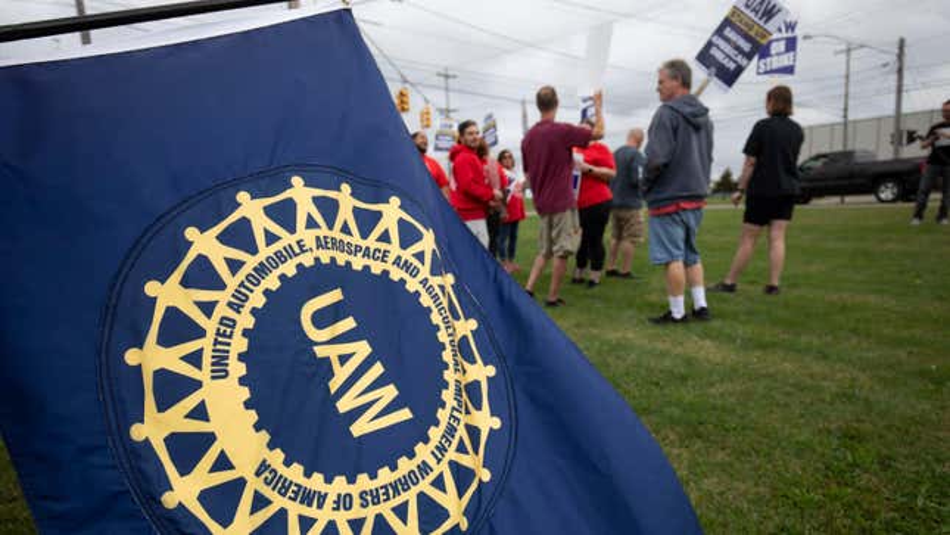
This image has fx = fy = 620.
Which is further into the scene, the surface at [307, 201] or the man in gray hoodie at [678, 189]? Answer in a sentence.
That would be the man in gray hoodie at [678, 189].
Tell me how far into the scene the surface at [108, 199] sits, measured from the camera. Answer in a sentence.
I'd estimate 188 cm.
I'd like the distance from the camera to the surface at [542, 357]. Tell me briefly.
About 223 cm.
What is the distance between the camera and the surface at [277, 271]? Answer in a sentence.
The camera is 200 cm from the surface at [277, 271].
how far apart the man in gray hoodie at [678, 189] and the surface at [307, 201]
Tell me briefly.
Roughly 322 cm in a straight line.
